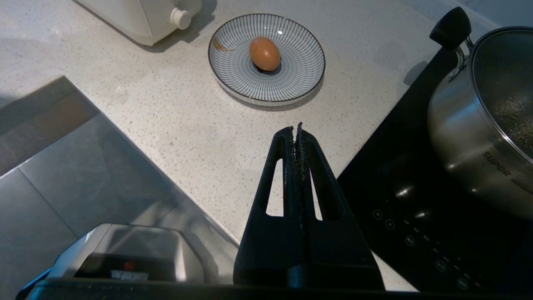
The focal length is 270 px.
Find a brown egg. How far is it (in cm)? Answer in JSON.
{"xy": [265, 56], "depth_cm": 39.8}
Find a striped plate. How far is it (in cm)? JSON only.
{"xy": [275, 88], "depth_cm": 41.0}
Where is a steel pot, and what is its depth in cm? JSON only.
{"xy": [480, 109], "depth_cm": 29.1}
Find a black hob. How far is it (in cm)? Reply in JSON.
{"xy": [454, 244], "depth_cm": 33.0}
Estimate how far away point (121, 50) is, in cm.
41.9
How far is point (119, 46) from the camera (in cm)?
42.2
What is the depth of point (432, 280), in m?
0.307
